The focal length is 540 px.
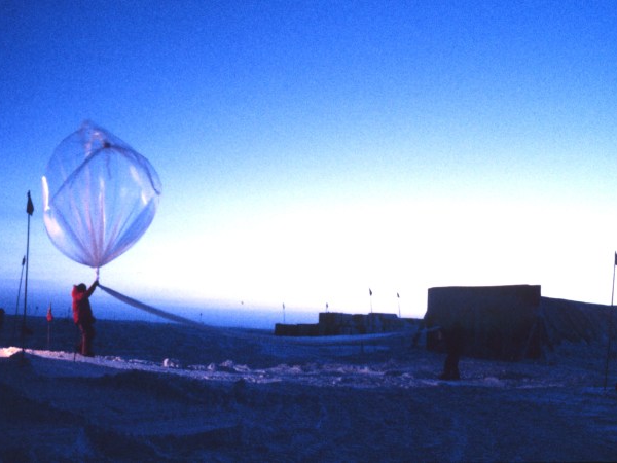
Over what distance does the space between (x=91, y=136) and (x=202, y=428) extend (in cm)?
427

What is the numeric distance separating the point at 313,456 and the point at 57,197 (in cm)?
469

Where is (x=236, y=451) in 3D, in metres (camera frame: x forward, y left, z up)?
(6.14, 0.82, -2.47)

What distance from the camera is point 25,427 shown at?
607 cm

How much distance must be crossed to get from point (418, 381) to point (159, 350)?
466 inches

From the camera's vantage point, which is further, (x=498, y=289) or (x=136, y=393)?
(x=498, y=289)

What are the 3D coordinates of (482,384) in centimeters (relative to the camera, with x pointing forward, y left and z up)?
(1251, -405, -355)

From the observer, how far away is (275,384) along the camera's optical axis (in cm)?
1027

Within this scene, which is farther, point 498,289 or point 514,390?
point 498,289

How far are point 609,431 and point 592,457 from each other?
5.72 feet

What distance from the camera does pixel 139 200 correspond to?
7632 mm

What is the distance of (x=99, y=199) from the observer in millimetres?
7339

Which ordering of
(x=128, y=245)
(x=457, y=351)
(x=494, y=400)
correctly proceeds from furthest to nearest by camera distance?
(x=457, y=351), (x=494, y=400), (x=128, y=245)

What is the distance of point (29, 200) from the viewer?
749 centimetres

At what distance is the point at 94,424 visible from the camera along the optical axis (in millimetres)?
6251

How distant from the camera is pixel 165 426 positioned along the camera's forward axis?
6788 mm

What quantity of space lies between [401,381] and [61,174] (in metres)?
8.49

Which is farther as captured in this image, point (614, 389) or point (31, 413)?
point (614, 389)

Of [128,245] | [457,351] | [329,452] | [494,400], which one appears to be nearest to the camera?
[329,452]

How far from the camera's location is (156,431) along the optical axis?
648 centimetres

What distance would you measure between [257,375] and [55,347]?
1046 cm

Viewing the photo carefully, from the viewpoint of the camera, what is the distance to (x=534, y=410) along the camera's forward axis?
880 cm

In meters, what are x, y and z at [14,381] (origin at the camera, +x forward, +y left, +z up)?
(7.36, 3.92, -2.00)
